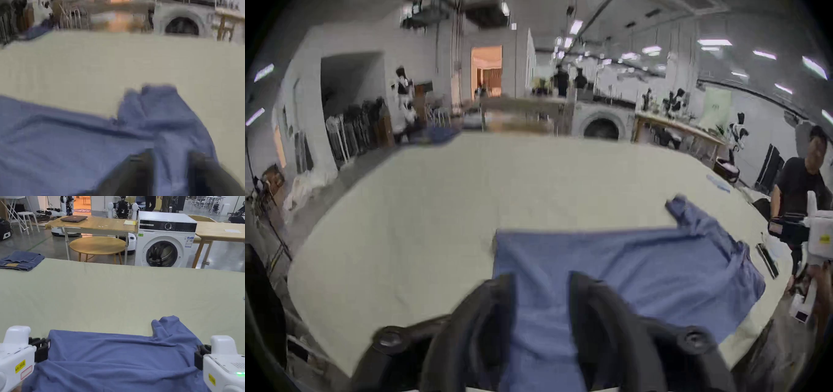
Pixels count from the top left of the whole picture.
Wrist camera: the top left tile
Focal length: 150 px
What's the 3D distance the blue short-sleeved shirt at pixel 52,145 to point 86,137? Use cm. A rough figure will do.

Around 8 cm

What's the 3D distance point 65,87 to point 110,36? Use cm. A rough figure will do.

Around 58 cm

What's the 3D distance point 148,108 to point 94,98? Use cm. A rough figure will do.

Around 16 cm

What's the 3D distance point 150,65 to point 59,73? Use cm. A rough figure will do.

Around 35 cm

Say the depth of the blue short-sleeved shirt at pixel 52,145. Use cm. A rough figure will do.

Around 31 cm

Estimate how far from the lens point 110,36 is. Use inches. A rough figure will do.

Around 37 in

